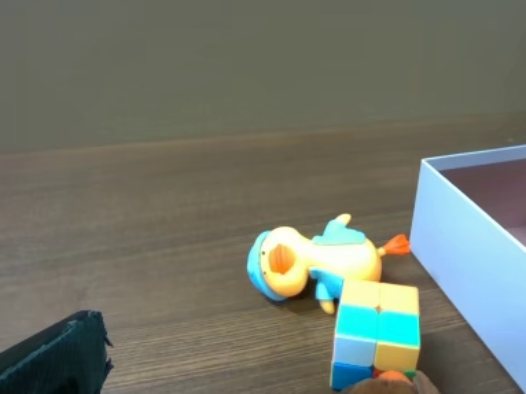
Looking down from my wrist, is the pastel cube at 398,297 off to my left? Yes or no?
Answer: No.
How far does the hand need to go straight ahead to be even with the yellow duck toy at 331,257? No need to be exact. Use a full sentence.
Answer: The gripper's remaining advance to be level with the yellow duck toy at 331,257 is 8 inches.
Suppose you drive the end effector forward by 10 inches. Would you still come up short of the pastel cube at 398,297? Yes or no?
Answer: No.
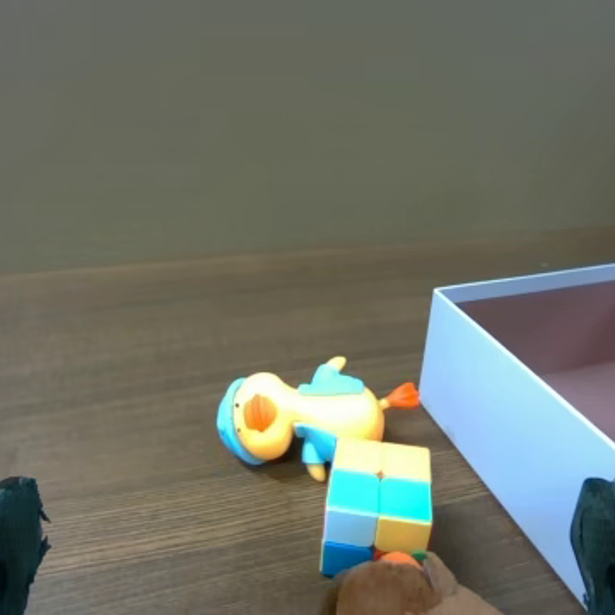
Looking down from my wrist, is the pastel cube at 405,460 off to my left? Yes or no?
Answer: No.
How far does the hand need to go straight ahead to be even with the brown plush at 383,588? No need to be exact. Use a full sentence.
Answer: The gripper's remaining advance to be level with the brown plush at 383,588 is 3 inches.
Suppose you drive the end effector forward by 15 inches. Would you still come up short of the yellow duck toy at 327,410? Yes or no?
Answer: No.
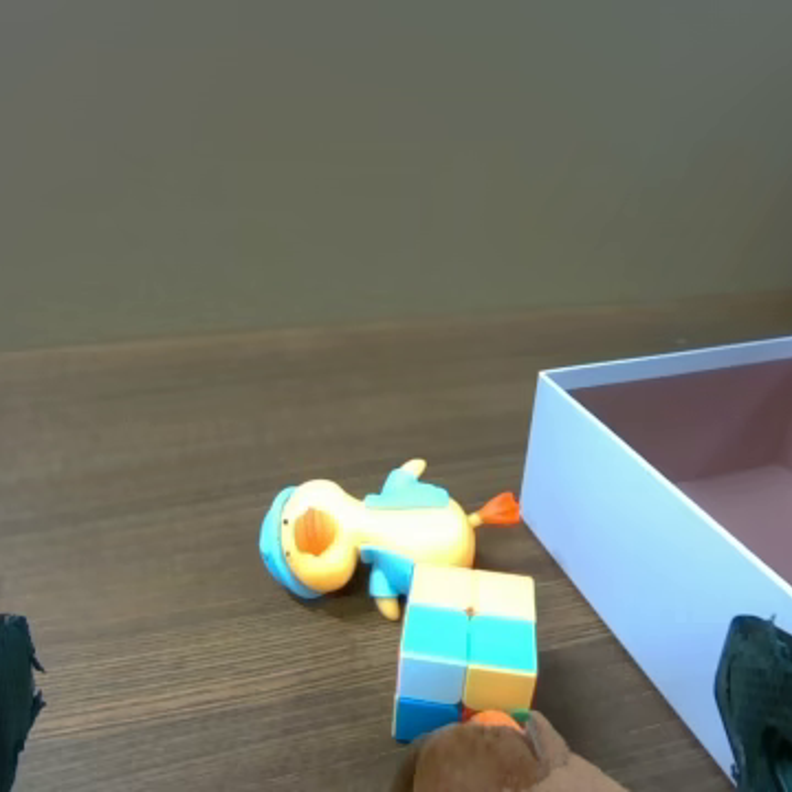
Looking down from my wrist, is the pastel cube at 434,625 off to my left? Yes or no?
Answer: No.
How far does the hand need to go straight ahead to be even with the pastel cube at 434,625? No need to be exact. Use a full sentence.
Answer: The gripper's remaining advance to be level with the pastel cube at 434,625 is 5 inches.
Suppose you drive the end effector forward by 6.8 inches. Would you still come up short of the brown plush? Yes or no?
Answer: No.
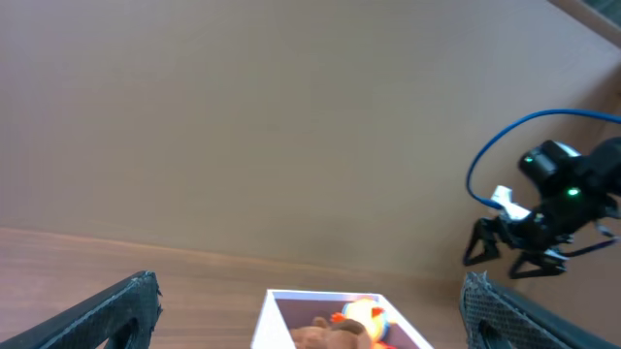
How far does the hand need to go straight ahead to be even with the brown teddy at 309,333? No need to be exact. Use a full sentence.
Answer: The gripper's remaining advance to be level with the brown teddy at 309,333 is 7 inches.
